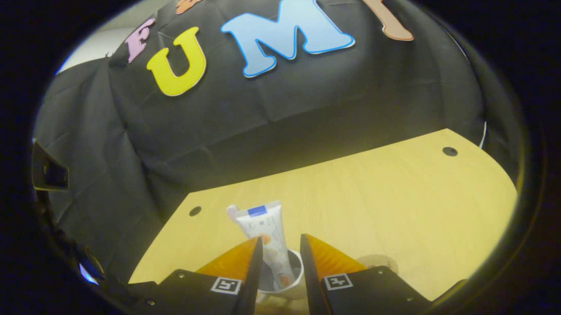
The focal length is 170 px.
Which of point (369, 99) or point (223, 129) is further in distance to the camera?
point (223, 129)

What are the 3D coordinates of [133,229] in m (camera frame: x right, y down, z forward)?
(-0.814, 0.414, 0.576)

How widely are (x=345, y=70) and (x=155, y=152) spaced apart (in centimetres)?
87.6

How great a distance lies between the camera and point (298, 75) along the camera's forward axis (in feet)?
1.43

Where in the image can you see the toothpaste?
[266,236]

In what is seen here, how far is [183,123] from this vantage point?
606 mm

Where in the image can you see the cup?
(295, 291)

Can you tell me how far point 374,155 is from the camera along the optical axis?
455mm

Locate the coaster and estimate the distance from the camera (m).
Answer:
(381, 260), 0.168 m

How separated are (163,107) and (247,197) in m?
0.57

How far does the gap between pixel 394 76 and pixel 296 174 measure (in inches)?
19.04

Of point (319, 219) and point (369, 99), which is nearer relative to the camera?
point (319, 219)

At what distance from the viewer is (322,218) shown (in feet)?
1.03

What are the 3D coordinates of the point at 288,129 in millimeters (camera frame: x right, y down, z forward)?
(27, -101, 525)

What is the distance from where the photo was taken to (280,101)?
0.49 meters

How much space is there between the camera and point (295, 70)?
1.412 ft

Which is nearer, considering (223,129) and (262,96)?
(262,96)

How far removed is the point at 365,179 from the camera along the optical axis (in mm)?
375

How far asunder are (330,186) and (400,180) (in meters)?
0.18

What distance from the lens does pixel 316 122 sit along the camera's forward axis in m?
0.49
